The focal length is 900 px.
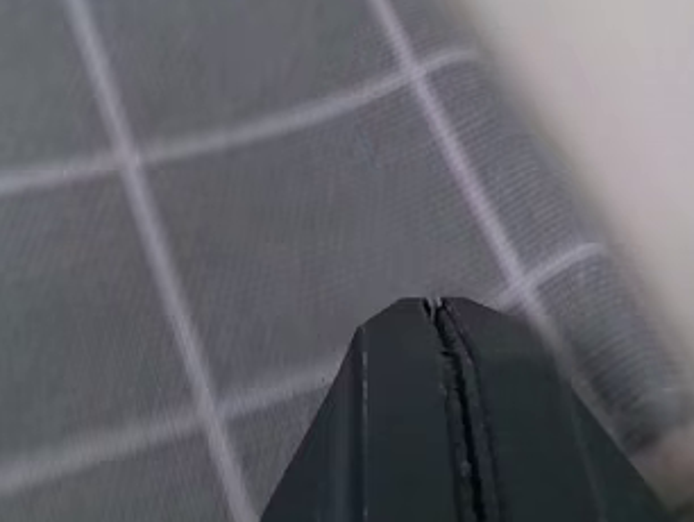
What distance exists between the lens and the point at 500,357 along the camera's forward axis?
0.08 m

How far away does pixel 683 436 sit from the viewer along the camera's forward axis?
0.10 m

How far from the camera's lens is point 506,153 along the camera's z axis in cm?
11.3

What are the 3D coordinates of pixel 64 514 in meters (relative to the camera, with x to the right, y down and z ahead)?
(-0.030, 0.027, 0.095)

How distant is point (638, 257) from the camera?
0.363 ft

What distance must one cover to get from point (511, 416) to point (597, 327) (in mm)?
35

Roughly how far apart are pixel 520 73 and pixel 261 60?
0.04 metres

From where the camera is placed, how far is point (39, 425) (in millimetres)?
100

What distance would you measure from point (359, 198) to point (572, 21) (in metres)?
0.05

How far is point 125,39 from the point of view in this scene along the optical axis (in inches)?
4.80

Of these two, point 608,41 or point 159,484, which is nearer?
point 159,484

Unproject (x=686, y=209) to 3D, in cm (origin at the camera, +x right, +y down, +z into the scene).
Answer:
(4.3, -0.6, 11.3)

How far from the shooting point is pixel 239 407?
0.10 meters

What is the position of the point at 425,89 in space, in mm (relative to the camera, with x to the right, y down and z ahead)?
(10, -22, 117)

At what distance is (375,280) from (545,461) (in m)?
0.04

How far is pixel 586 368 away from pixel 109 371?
0.05 metres

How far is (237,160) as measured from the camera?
11.5 centimetres

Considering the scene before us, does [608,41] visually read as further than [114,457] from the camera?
Yes

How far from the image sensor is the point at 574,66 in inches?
5.02
